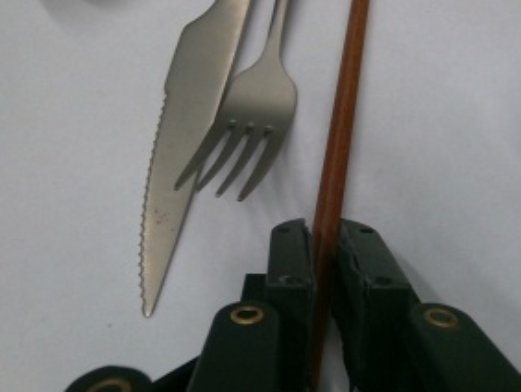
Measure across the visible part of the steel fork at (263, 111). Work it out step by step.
Real size ≈ 2.3 cm
Opposite edges: (228, 91), (289, 126)
Size in the image = sqrt((289 - 228)^2 + (126 - 91)^2) = 70 px
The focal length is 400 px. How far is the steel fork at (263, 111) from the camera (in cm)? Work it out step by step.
Distance from the camera = focal length * real size / size in the image = 400 * 2.3 / 70 = 13.1 cm
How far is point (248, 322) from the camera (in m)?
0.065
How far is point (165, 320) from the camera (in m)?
0.108
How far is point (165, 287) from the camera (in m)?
0.110
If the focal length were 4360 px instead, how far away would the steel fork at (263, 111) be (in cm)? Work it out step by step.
Distance from the camera = focal length * real size / size in the image = 4360 * 2.3 / 70 = 143.3 cm
